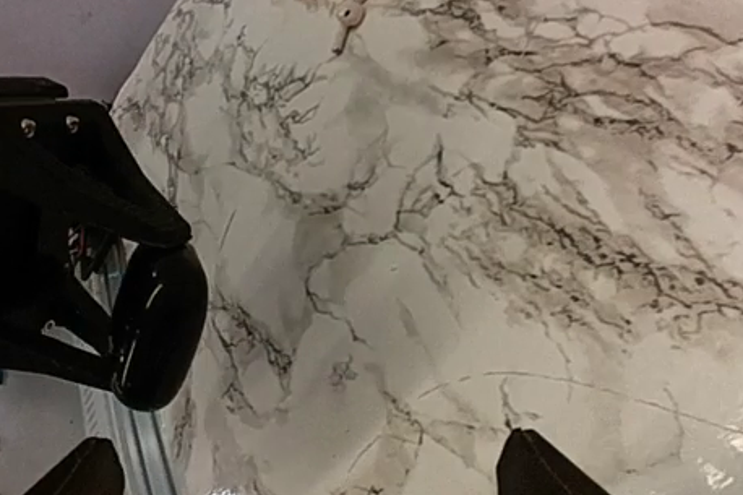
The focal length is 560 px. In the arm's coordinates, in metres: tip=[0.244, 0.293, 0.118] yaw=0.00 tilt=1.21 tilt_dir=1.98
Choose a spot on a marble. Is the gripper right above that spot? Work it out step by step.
Marble: at (542, 210)
Going straight down, the gripper lands at: (551, 466)
Error right in the image ≈ 0.014 m
Error up in the image ≈ 0.092 m
Image right, in the arm's axes = (cos(yaw), sin(yaw)) = (cos(0.00), sin(0.00)) = (1.000, 0.000)
Image up, in the arm's axes = (-sin(yaw), cos(yaw)) = (0.000, 1.000)
Move = error right · image right + error up · image up = 0.014 · (1.000, 0.000) + 0.092 · (0.000, 1.000) = (0.014, 0.092) m
Goal = tip + move = (0.244, 0.293) + (0.014, 0.092) = (0.258, 0.385) m
Distance to move = √(0.014² + 0.092²) = 0.093 m
Lined up (within 0.02 m)? 0.093 ≥ 0.02, so no
